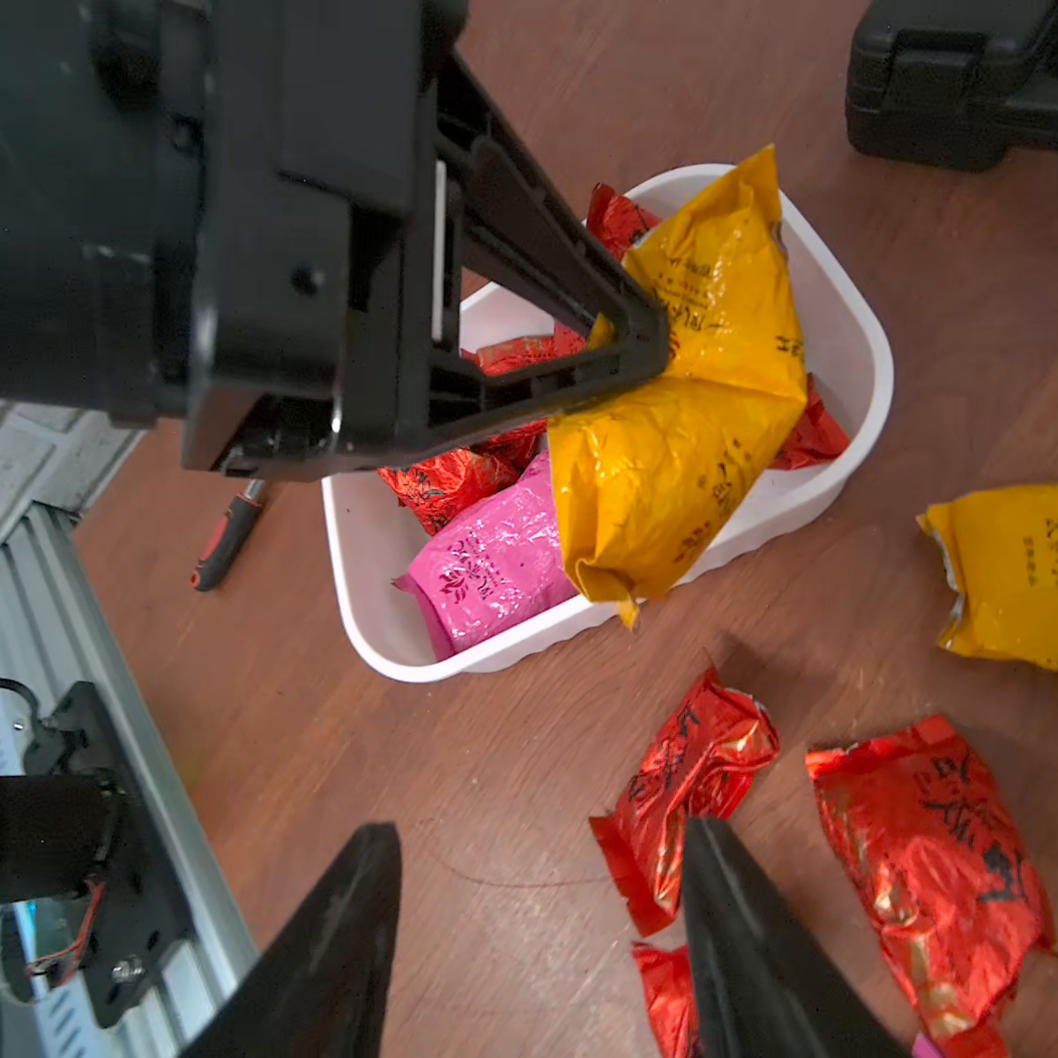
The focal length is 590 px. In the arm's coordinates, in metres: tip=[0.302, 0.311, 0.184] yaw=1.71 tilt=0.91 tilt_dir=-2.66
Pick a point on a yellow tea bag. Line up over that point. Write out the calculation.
Yellow tea bag: pixel (689, 412)
Where the gripper would land: (715, 807)
Gap right in the picture ≈ 0.024 m (as if seen from straight overhead; perspective puts the point's pixel left of the landing spot)
Gap up in the picture ≈ 0.084 m
Picture right, in the arm's axes = (cos(yaw), sin(yaw)) = (cos(1.71), sin(1.71)) = (-0.139, 0.990)
Picture up, in the arm's axes = (-sin(yaw), cos(yaw)) = (-0.990, -0.139)
Move = gap right × picture right + gap up × picture up = 0.024 × (-0.139, 0.990) + 0.084 × (-0.990, -0.139) = (-0.086, 0.012) m
Goal = tip + move = (0.302, 0.311) + (-0.086, 0.012) = (0.216, 0.323) m
Distance to move = √((-0.086)² + 0.012²) = 0.087 m
Already lined up (within 0.02 m)? 0.087 ≥ 0.02, so no
